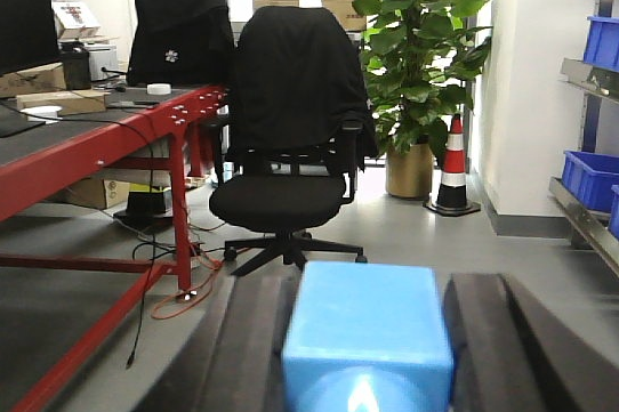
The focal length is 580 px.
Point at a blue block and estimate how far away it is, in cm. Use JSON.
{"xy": [367, 341], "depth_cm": 8.8}
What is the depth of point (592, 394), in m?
0.072
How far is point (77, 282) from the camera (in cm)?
231.6
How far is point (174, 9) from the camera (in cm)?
221.9
